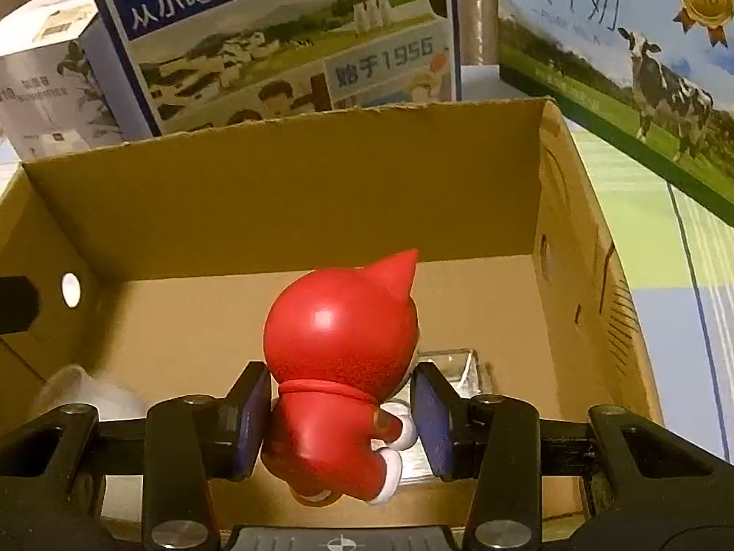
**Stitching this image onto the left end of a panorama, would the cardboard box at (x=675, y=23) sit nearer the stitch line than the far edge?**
yes

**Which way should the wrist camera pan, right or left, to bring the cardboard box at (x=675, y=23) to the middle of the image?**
right

